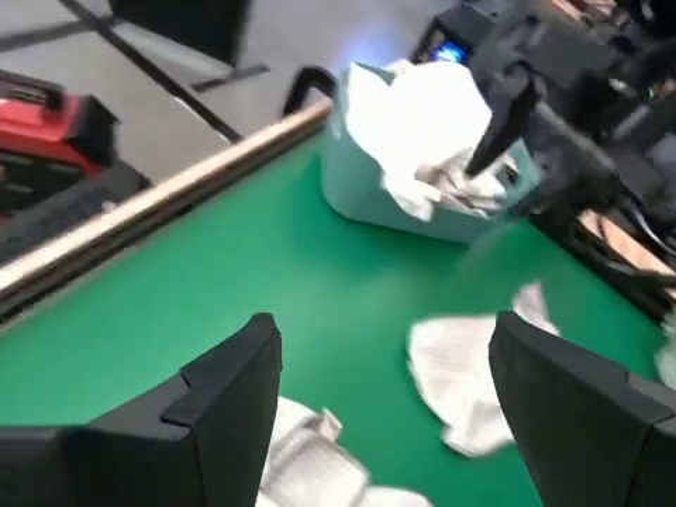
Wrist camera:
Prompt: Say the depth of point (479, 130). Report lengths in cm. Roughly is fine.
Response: Maybe 60cm.

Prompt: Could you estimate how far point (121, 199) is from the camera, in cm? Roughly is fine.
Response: It's 79cm away.

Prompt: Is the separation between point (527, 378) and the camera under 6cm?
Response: no

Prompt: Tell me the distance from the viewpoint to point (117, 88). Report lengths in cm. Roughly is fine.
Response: Somewhere near 171cm.

